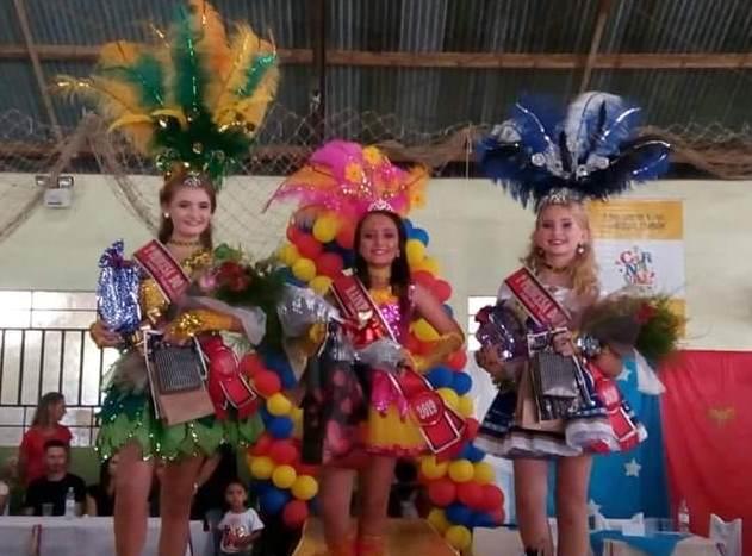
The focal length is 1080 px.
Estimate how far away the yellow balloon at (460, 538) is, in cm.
476.2
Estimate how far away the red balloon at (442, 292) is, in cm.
470.9
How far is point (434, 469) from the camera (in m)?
4.848
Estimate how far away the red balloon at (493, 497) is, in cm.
482.4
